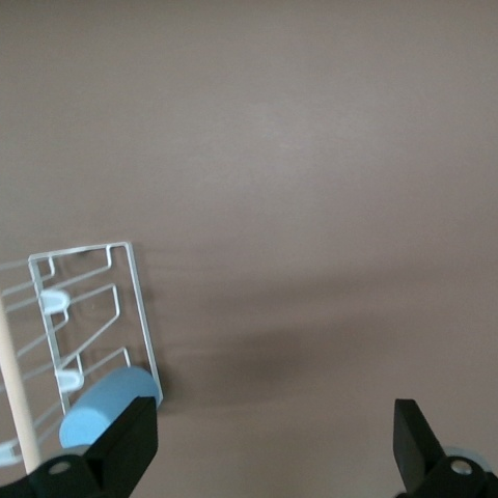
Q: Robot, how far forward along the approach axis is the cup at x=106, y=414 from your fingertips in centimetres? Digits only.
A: 22.9
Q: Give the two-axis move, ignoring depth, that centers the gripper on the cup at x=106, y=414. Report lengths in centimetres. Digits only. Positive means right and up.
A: (-18.9, -12.1)
